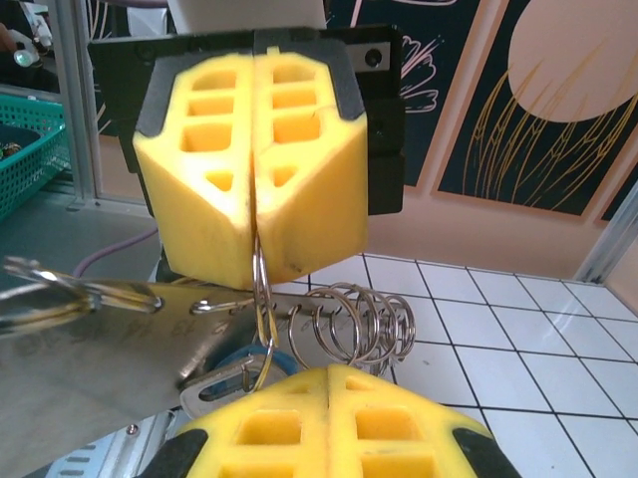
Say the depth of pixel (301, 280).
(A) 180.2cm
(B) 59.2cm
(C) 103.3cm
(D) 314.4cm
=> B
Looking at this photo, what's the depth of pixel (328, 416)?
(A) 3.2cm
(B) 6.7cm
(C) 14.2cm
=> B
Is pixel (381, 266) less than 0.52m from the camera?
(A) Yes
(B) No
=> B
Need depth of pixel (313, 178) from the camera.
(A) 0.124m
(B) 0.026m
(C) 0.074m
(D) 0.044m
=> C
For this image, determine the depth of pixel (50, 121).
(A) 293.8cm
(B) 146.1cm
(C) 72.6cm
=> C
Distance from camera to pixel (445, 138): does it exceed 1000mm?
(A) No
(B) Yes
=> A
